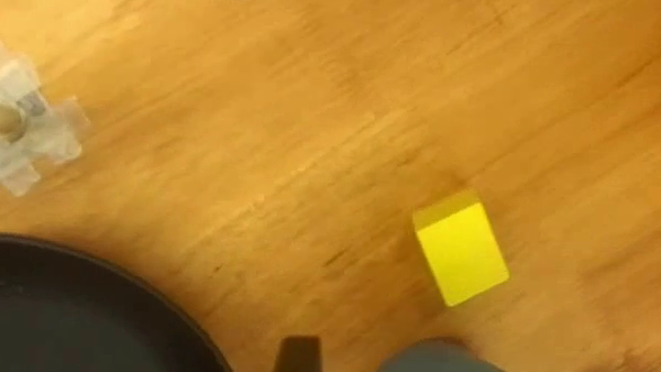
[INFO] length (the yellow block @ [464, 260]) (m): 0.039
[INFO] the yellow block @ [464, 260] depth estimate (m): 0.316
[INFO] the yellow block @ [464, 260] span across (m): 0.028
